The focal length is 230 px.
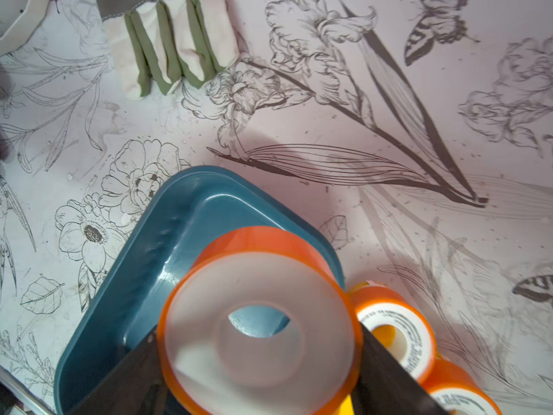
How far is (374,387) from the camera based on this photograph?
75 mm

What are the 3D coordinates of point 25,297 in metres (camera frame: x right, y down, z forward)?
(-0.290, 0.096, 0.245)

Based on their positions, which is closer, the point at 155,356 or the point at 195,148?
the point at 155,356

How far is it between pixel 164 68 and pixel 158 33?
1.57 inches

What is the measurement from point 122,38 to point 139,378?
1.007ft

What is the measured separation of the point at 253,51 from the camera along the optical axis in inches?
9.39

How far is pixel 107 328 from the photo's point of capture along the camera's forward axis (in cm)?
20.7

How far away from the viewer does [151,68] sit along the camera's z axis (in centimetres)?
23.4

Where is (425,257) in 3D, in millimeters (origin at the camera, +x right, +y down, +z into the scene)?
(142, 45, 237)

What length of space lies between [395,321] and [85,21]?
1.373 feet

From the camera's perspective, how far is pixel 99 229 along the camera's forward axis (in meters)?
0.244

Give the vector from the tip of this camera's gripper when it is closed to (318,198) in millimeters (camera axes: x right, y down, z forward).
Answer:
(48, -58, 143)

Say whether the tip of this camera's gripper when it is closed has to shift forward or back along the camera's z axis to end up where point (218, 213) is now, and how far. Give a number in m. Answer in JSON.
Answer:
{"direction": "forward", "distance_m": 0.141}

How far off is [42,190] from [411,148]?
399 mm

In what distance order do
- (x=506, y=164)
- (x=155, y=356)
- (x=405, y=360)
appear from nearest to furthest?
(x=155, y=356)
(x=405, y=360)
(x=506, y=164)

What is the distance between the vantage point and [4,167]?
9.60 inches

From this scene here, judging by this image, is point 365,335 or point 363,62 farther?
point 363,62

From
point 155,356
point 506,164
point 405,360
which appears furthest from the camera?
point 506,164

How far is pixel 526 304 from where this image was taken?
0.237 meters

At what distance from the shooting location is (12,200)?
24.4 cm

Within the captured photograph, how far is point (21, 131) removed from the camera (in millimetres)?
243

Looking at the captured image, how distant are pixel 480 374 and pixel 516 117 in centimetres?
22.7

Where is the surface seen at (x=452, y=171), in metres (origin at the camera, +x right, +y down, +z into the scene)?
(0.166, -0.032, 0.237)

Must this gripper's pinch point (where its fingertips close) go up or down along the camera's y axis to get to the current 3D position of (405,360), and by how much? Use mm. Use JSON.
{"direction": "down", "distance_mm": 63}

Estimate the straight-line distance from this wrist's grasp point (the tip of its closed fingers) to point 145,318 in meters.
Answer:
0.208

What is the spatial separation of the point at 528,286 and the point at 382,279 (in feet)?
0.425
